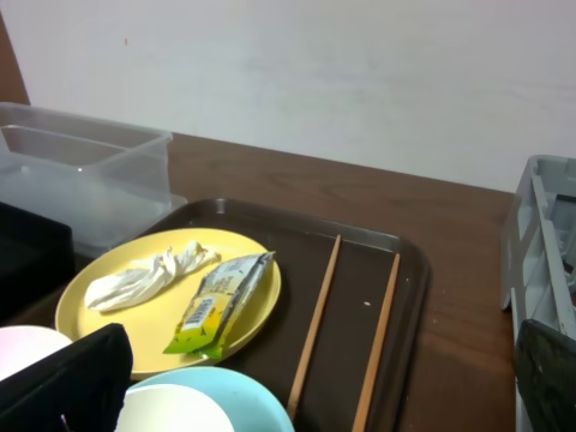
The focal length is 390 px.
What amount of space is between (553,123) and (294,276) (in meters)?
0.40

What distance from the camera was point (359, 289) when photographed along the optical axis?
0.37 meters

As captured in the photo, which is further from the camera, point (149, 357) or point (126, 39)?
point (126, 39)

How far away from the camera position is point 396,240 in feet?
1.36

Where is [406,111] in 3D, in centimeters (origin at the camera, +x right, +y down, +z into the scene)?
(17.5, -15.5, 56.3)

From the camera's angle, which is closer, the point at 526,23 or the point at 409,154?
the point at 526,23

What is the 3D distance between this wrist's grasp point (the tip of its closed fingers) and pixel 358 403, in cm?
19.9

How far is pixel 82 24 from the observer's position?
76.8 cm

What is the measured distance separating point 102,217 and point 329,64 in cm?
38.5

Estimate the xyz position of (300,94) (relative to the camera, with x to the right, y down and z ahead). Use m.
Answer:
(0.022, -0.196, 0.627)

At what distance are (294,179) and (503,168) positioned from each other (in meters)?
0.30

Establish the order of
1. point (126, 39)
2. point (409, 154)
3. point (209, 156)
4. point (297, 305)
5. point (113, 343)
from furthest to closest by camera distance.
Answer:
1. point (126, 39)
2. point (209, 156)
3. point (409, 154)
4. point (297, 305)
5. point (113, 343)

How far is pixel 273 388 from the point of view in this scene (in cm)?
27.8

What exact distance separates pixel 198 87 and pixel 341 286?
49.9cm

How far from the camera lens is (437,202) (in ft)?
1.72

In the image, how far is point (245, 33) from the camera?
624mm

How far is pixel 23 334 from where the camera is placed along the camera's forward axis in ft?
0.89

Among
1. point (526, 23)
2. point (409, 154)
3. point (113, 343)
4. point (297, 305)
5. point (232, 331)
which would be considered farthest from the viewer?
point (409, 154)

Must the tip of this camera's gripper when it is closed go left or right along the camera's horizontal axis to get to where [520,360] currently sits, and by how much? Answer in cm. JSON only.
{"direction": "right", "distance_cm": 5.0}

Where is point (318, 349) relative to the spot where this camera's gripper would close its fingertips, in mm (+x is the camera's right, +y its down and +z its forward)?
(18, 71, 212)

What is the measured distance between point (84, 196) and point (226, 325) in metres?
0.20

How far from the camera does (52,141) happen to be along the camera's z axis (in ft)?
1.85

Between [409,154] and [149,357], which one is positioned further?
[409,154]

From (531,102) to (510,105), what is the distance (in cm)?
2.4

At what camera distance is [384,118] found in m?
0.58

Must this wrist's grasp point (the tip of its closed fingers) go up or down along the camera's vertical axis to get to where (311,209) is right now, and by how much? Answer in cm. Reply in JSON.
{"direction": "up", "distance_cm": 4.3}

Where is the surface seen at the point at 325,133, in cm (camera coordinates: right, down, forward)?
(6.3, -13.5, 63.8)
